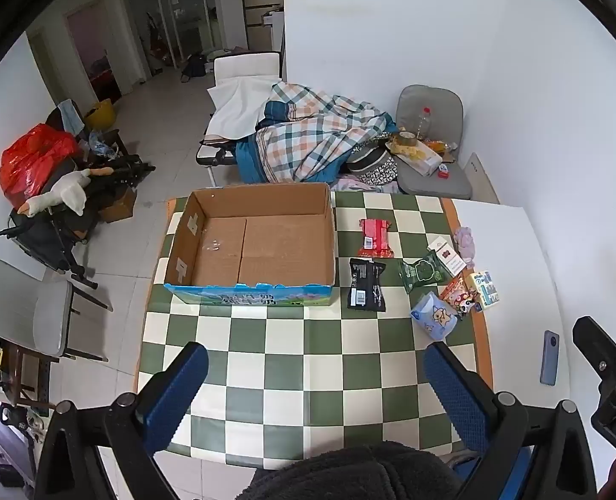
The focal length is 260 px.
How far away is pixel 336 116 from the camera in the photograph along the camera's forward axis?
111.7 cm

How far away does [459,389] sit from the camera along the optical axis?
74mm

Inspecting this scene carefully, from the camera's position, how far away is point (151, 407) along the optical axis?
62 mm

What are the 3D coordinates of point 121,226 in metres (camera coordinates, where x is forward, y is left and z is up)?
(1.554, 1.365, 0.196)

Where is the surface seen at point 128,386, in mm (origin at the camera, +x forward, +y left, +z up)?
(1028, 989, -721)

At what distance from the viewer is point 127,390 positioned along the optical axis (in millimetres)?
1017

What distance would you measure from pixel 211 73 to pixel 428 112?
3.19m

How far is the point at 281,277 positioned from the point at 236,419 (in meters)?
0.32

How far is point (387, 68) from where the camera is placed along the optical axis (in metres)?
0.99

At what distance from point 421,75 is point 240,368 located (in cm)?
139.2

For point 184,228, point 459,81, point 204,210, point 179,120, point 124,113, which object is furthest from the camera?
point 124,113

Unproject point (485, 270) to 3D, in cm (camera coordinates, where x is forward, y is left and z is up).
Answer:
(57.3, -46.8, -4.6)

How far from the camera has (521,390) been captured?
0.41m

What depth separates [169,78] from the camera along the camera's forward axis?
2979 mm

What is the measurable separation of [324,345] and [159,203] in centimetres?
167.5

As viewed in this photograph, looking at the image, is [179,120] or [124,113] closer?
[179,120]

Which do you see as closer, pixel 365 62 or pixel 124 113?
pixel 365 62

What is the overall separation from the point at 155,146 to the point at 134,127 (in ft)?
2.52

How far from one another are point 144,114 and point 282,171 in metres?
2.60

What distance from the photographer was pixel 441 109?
1.06m

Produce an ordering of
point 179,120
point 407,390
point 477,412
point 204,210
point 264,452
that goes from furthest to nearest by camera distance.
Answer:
point 179,120
point 204,210
point 407,390
point 264,452
point 477,412

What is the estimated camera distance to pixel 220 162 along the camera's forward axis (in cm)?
123.5

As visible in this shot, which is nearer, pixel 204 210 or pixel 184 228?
pixel 184 228
